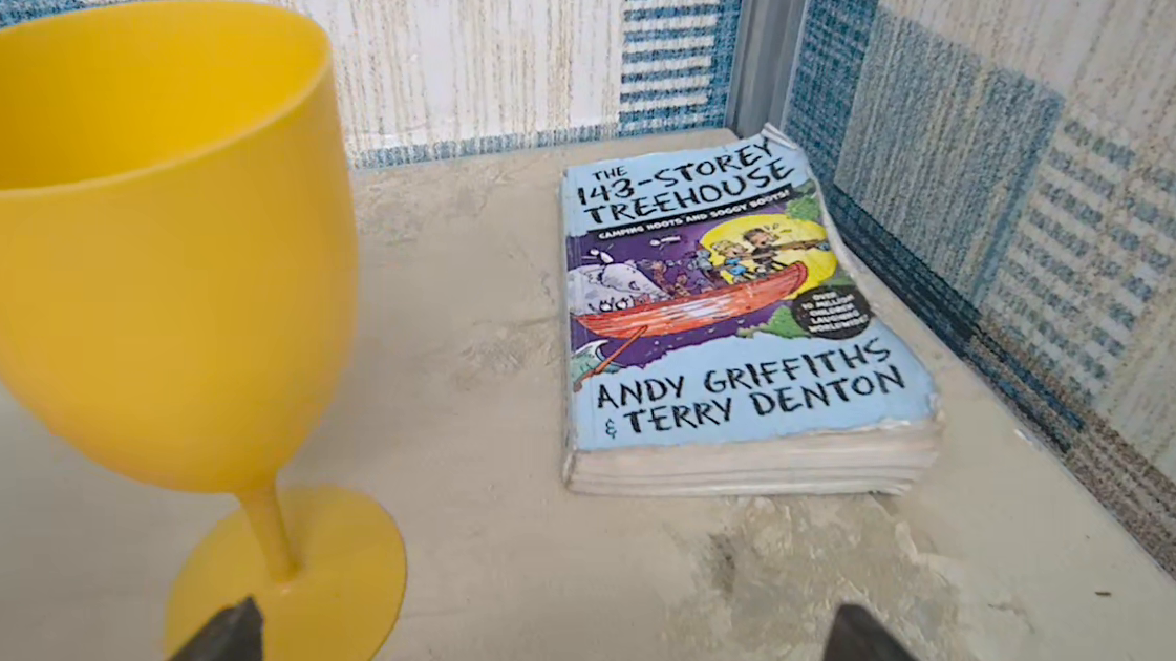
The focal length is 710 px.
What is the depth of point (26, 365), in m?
0.125
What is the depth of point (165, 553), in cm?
24.1
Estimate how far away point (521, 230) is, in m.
0.391
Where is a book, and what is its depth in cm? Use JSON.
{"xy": [745, 384], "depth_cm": 26.5}
